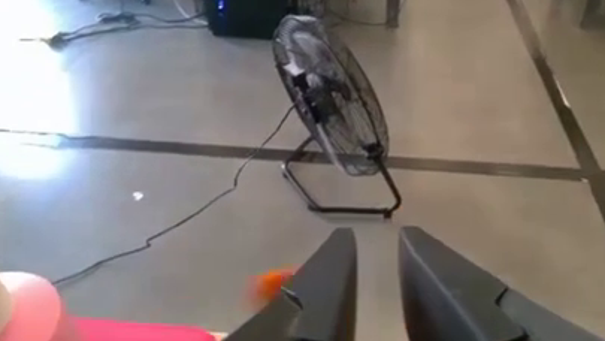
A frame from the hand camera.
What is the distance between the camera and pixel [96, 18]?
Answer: 2.9 m
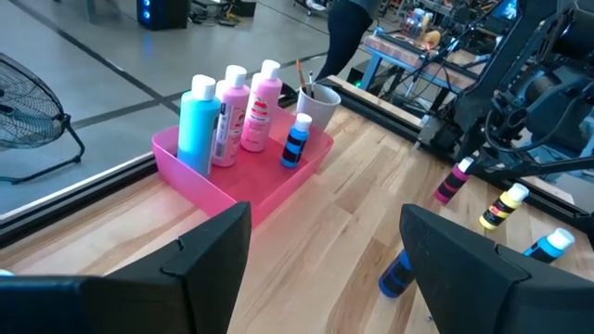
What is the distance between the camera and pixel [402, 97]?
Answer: 2.7 m
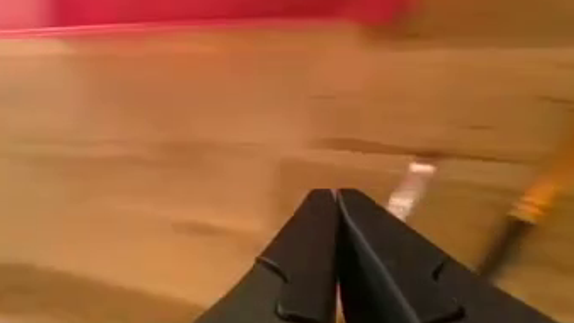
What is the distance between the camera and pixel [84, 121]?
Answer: 0.3 m
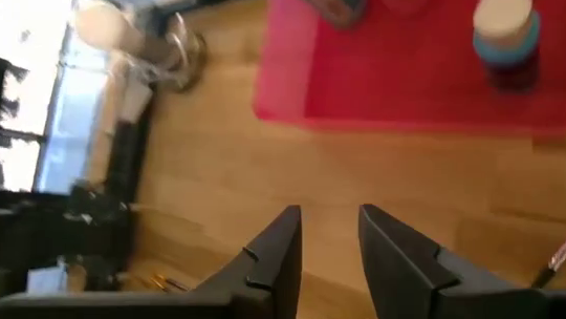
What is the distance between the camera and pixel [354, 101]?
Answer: 0.3 m
